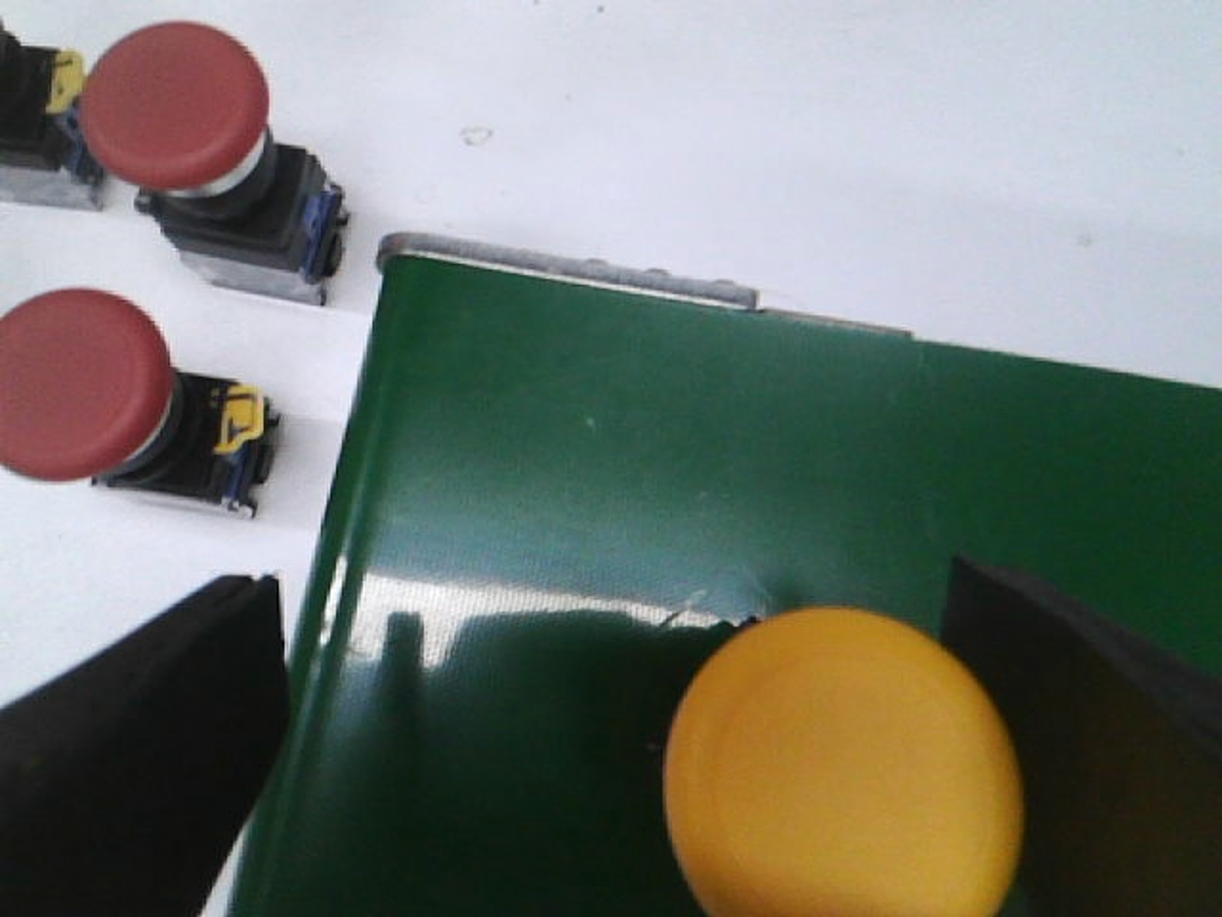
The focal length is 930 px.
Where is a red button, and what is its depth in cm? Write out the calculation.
Location: (86, 377)
Edge pixels: (86, 289), (86, 476)
Apparent span = 476 - 289 = 187 px
Real span: about 3.7 cm
Depth = focal length * real span / apparent span = 930 * 3.7 / 187 = 18.4 cm
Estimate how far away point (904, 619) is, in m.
0.18
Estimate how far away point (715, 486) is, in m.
0.18
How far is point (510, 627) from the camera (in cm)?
17.8
